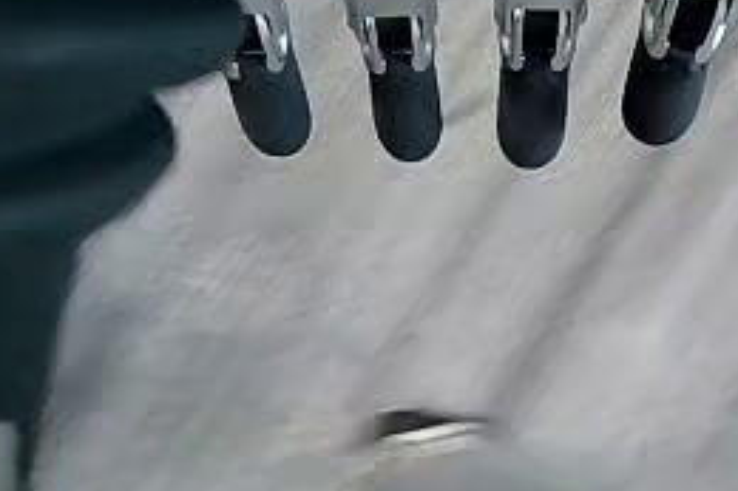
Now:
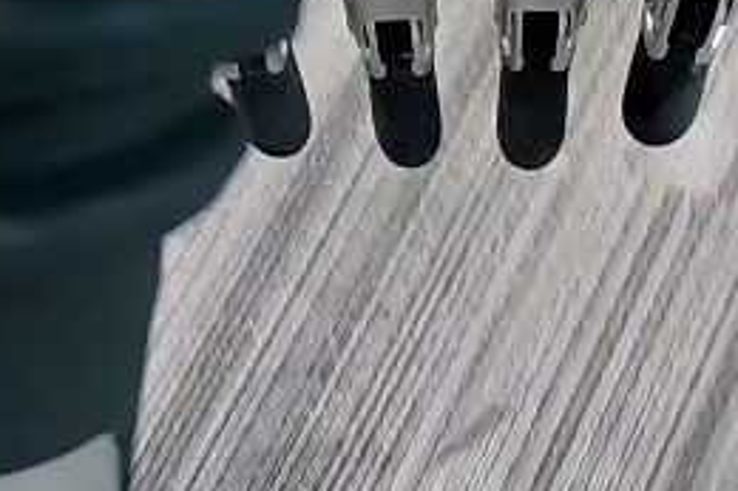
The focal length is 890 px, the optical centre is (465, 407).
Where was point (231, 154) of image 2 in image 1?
on the gripper
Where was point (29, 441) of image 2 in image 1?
on the gripper
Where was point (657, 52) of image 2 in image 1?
on the gripper
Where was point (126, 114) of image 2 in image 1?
on the gripper
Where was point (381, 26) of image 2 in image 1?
on the gripper
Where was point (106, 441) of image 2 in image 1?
on the gripper
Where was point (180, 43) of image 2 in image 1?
on the gripper
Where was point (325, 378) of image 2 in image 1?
out of view
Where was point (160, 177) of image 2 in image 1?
on the gripper
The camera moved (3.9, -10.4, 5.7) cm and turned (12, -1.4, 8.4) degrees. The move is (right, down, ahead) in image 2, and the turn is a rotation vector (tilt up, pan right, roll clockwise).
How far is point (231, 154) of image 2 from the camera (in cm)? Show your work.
In image 1: it moves with the camera, so can't triangulate
Depth by eye ≈ 6.4 cm
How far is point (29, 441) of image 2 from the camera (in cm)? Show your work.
In image 1: it moves with the camera, so can't triangulate
Depth by eye ≈ 5.8 cm
